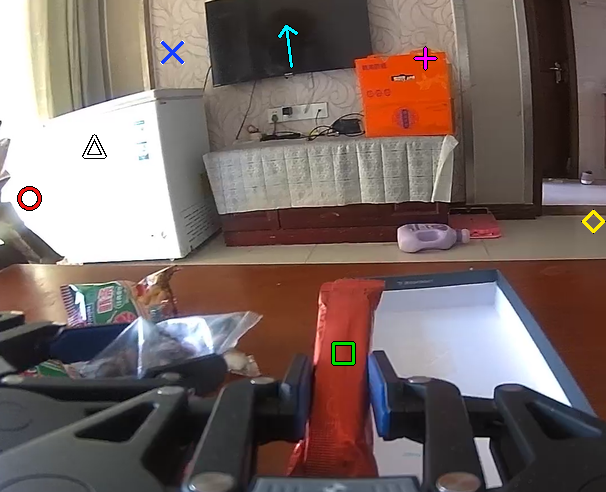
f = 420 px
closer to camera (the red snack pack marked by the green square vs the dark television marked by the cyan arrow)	red snack pack
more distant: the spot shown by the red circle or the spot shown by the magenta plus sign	spot shown by the red circle
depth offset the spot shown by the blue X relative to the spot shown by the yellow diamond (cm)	44
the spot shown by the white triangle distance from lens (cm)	195
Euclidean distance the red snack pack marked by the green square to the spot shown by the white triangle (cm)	219
